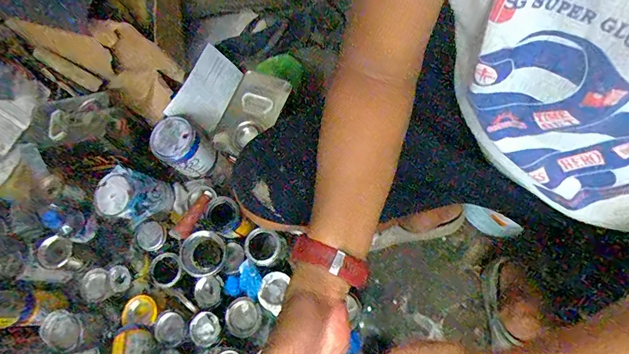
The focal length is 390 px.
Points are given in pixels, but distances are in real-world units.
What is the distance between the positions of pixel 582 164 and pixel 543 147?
0.04m

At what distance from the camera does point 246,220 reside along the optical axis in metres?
0.82

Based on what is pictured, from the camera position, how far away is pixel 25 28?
1.760 feet

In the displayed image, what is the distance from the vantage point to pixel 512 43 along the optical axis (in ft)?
0.94

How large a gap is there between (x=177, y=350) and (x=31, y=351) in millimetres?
337

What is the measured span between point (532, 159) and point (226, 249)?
24.05 inches

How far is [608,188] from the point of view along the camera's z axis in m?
0.35

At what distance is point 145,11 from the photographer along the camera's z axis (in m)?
0.72

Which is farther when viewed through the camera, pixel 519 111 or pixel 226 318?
pixel 226 318

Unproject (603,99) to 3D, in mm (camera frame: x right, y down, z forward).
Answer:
(198, -53, 264)

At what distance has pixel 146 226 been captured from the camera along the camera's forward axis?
2.690ft

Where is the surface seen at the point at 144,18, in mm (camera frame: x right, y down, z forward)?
(-319, -298, 725)

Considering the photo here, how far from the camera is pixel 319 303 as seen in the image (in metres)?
0.34

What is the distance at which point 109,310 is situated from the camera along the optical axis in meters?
0.80

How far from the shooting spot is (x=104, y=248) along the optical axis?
829mm

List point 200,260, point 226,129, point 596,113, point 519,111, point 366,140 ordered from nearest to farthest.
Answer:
point 596,113 < point 519,111 < point 366,140 < point 226,129 < point 200,260

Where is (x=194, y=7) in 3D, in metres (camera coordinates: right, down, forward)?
(-0.266, -0.374, 0.853)

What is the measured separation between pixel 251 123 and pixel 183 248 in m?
0.31

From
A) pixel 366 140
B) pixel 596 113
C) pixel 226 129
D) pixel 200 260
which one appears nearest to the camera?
pixel 596 113

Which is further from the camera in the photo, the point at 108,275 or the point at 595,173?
the point at 108,275

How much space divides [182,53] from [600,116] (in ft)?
2.69

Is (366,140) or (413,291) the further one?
(413,291)

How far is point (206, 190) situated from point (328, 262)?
563 millimetres
